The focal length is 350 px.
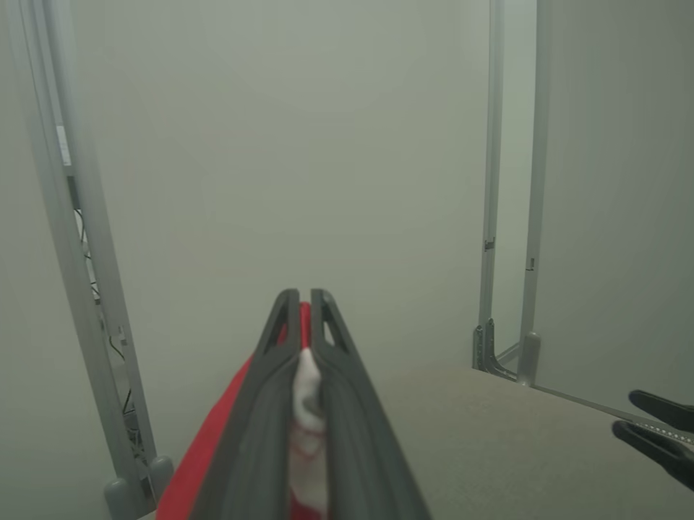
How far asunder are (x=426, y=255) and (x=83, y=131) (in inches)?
30.76

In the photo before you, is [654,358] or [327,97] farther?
[654,358]

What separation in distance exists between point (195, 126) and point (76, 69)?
17.2 cm

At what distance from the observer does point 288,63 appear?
646 millimetres

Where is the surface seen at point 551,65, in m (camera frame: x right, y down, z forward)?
(0.473, -0.451, 0.875)

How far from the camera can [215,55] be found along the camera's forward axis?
565mm

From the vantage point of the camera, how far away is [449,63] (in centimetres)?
90.1

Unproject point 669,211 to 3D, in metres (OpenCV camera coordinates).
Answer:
(0.650, -0.098, 0.764)

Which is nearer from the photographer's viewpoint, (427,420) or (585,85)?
(427,420)

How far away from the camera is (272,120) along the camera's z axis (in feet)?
2.106

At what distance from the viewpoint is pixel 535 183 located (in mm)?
962

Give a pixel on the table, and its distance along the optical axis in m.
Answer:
(496, 434), 0.453 m

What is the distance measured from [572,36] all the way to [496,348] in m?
0.895

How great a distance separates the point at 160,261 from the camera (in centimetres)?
55.3

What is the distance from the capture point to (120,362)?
0.533m

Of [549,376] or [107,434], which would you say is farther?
[549,376]

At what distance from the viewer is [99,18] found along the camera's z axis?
459 millimetres

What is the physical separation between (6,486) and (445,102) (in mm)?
1138

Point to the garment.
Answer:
(207,448)
